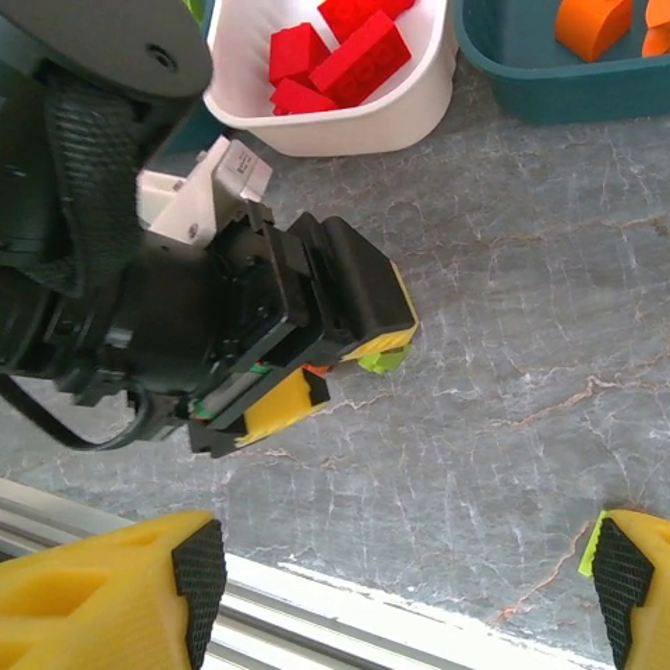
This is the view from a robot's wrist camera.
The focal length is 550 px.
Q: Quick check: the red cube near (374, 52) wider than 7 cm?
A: nope
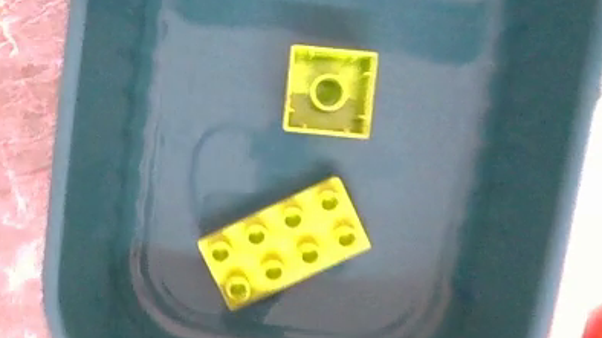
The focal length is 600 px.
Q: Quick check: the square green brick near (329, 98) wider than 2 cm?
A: yep
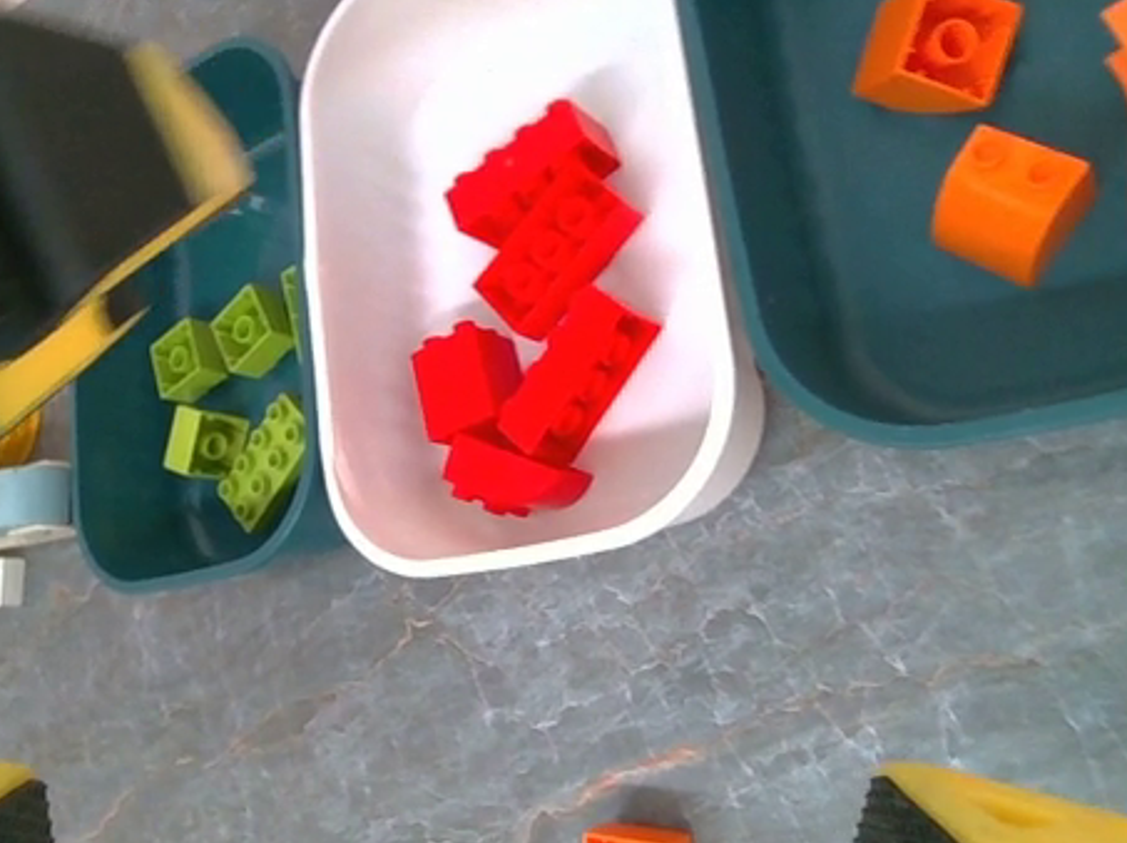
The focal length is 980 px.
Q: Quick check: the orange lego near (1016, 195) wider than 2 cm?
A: yep
